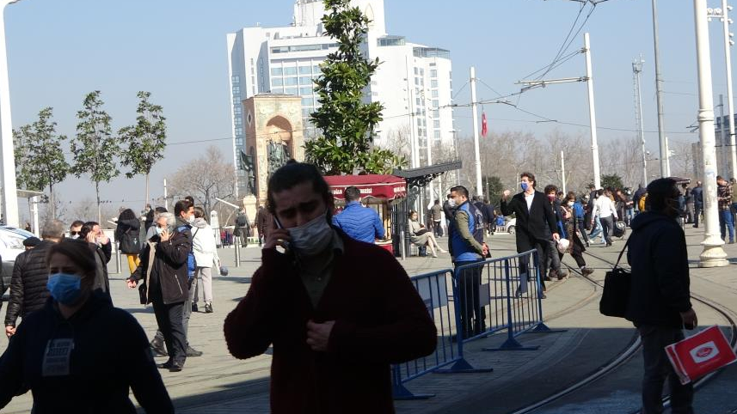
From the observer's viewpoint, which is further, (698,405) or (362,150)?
(362,150)

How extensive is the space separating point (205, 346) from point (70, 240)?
10.0 metres

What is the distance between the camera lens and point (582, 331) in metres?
13.2

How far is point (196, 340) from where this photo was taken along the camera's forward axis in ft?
48.9

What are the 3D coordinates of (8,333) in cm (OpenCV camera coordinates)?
(-353, 124, 1070)

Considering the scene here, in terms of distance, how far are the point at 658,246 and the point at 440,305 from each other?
3807 mm

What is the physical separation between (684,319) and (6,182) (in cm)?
1372

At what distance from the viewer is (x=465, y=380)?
10.5 m

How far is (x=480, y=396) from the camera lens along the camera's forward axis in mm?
9459

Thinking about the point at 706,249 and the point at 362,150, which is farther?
the point at 362,150

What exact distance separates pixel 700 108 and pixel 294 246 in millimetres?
18406

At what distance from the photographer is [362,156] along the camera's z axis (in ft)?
86.4

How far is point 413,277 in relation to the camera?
9595mm

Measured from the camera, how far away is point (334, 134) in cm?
2580

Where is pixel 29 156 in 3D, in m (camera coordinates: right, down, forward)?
(-15.86, -2.35, 51.06)

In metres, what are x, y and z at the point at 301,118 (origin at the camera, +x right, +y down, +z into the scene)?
(-4.93, -6.48, 79.79)

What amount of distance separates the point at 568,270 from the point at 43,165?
3534cm

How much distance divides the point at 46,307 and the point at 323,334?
1.53 meters

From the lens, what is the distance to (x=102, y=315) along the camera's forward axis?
423 centimetres

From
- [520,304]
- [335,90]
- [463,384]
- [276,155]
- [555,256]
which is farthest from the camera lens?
[276,155]

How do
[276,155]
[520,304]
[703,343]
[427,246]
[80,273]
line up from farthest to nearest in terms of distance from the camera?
[276,155]
[427,246]
[520,304]
[703,343]
[80,273]

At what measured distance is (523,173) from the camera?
56.9 ft

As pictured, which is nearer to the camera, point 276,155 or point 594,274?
point 594,274
